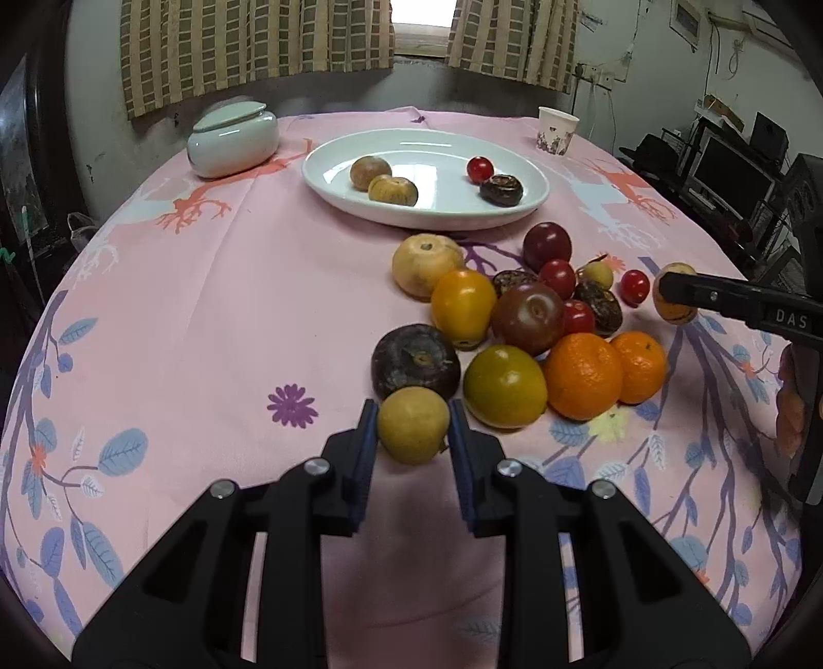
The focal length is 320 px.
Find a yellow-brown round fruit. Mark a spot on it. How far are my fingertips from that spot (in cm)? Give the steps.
Where the fingertips would meet: pixel (410, 409), depth ≈ 13.1 cm
Yellow-brown round fruit: pixel (412, 419), depth ≈ 10.6 cm
Ahead = object depth - fingertip depth = 10.6 - 13.1 = -2.5 cm
Right of the fingertips ≈ 0.1 cm
Down from the fingertips ≈ -0.3 cm
Straight-line distance = sqrt(ahead^2 + right^2 + down^2) = sqrt((-2.5)^2 + 0.1^2 + (-0.3)^2) = 2.5 cm
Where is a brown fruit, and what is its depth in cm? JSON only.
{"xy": [367, 168], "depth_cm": 27.3}
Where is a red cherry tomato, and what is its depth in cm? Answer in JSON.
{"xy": [636, 286], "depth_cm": 21.1}
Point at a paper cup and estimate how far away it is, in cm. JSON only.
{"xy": [558, 126], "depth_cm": 39.6}
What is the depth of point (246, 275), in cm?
20.7
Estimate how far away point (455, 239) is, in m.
0.252
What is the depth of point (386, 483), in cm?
12.9
